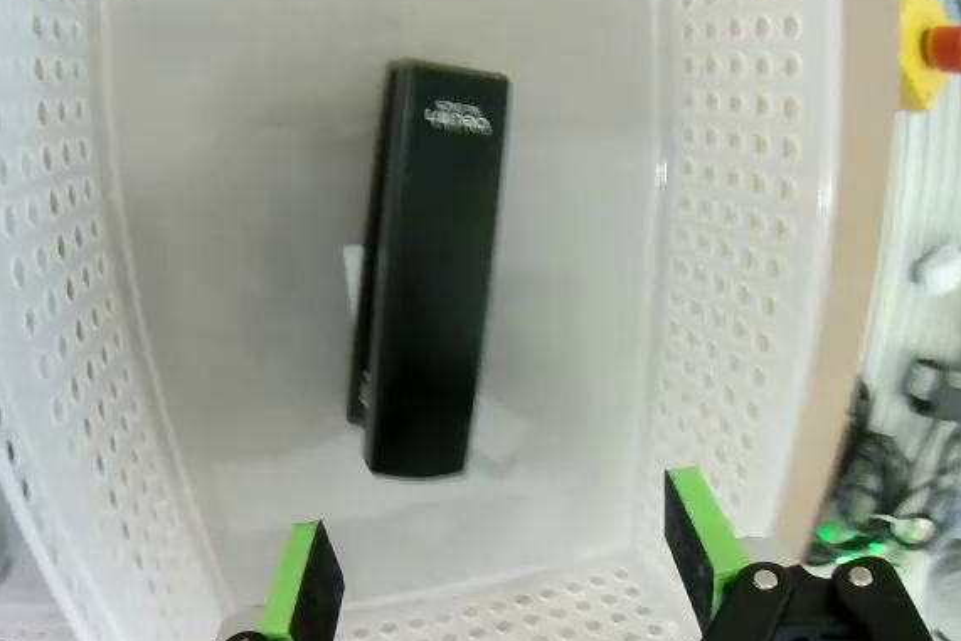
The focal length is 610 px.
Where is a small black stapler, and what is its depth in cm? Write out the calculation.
Pixel: (430, 266)
Opposite edges: (403, 479), (448, 66)
Apparent size = sqrt((448 - 403)**2 + (479 - 66)**2) = 415 px
Physical size ~ 10.9 cm
Distance from the camera = focal length * physical size / apparent size = 610 * 10.9 / 415 = 16.0 cm
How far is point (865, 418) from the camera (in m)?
0.481
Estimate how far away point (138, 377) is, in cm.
18.0
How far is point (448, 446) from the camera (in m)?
0.162
